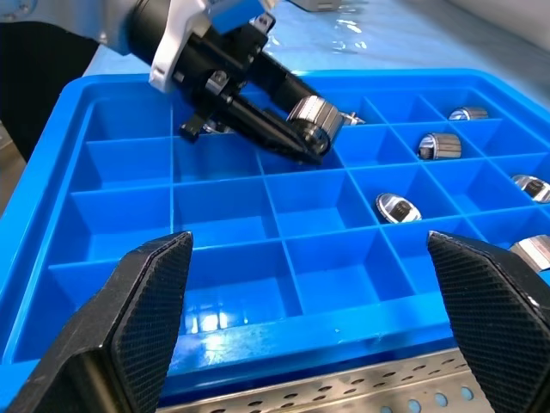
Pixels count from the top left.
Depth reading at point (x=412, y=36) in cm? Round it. 55
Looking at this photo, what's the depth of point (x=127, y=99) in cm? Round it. 24
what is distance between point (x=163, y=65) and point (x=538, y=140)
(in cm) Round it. 27
